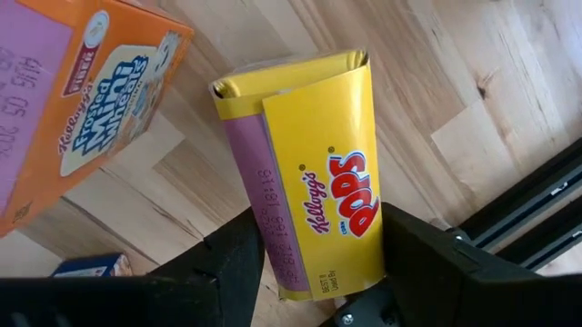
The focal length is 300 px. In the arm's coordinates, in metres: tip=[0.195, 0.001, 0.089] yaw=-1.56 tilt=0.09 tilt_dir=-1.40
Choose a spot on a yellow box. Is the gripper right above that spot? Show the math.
Yellow box: pixel (318, 173)
Where the gripper would land: (325, 214)
Gap right in the picture ≈ -0.008 m
Gap up in the picture ≈ 0.026 m
Picture right, in the arm's axes = (cos(yaw), sin(yaw)) = (cos(-1.56), sin(-1.56)) = (0.011, -1.000)
Picture up, in the arm's axes = (-sin(yaw), cos(yaw)) = (1.000, 0.011)
Move = gap right · picture right + gap up · picture up = -0.008 · (0.011, -1.000) + 0.026 · (1.000, 0.011) = (0.026, 0.008) m
Goal = tip + move = (0.195, 0.001) + (0.026, 0.008) = (0.221, 0.009) m
Distance to move = √(0.026² + 0.008²) = 0.027 m
Lined up (within 0.02 m)? 0.027 ≥ 0.02, so no
